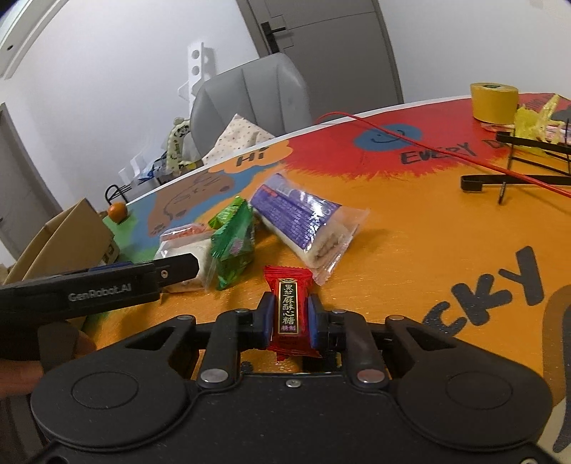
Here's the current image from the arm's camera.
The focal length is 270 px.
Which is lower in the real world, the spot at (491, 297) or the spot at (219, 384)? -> spot at (491, 297)
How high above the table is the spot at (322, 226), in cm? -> 3
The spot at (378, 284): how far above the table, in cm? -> 0
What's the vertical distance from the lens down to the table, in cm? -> 15
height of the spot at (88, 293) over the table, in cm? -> 10
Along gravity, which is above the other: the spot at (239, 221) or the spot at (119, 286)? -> spot at (119, 286)
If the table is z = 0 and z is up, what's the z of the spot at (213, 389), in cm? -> 9
